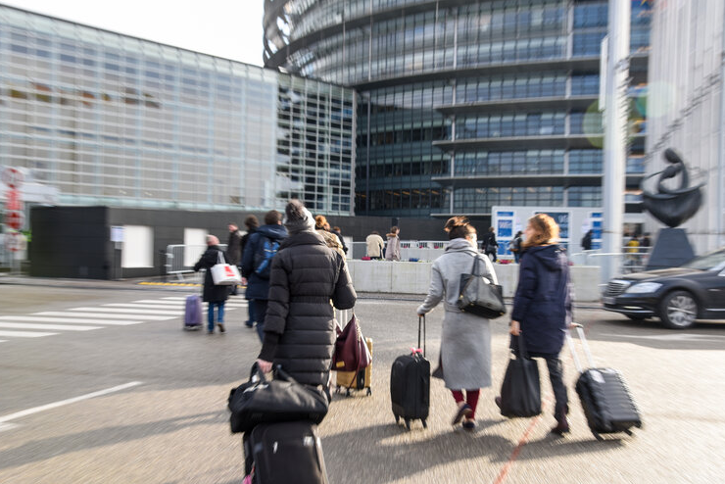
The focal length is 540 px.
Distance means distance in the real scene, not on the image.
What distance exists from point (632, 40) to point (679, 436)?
52.4 meters

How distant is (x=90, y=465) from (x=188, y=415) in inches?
47.9

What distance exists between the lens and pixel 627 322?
11.2 metres

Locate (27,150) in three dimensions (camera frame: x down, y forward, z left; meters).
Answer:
(-4.98, 29.07, 18.18)

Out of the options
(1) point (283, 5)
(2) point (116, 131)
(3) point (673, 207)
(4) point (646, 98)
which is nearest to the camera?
(3) point (673, 207)

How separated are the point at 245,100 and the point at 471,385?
37.8 meters

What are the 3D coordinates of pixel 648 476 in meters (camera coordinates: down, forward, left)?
(1.61, 3.68, -1.96)

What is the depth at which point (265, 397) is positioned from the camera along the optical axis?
2592mm

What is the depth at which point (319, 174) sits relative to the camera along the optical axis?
4677cm

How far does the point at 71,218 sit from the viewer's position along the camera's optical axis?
2124 centimetres

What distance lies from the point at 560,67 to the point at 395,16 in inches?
650

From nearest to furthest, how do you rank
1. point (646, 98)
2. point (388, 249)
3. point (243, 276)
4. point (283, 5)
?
point (243, 276), point (388, 249), point (646, 98), point (283, 5)

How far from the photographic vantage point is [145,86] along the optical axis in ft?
111

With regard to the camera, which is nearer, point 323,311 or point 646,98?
point 323,311

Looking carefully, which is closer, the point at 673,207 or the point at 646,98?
the point at 673,207

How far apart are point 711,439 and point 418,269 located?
40.6ft

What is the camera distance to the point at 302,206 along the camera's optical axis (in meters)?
3.78

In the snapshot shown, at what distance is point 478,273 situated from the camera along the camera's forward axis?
458 cm

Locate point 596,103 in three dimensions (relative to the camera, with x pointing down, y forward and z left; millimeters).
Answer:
(-11997, 46403, -20217)

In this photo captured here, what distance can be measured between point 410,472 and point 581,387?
173 centimetres

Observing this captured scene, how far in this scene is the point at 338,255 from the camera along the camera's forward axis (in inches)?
153

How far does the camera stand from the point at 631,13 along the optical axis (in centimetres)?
4315
